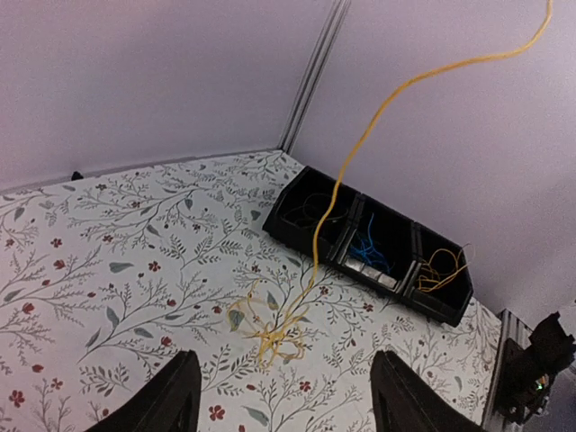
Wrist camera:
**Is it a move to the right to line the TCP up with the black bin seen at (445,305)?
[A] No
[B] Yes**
[B]

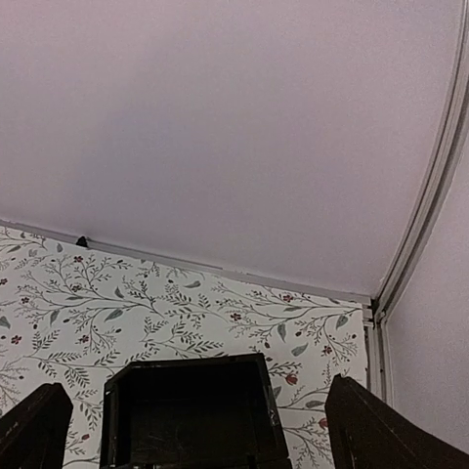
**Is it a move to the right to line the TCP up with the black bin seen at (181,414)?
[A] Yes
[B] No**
[B]

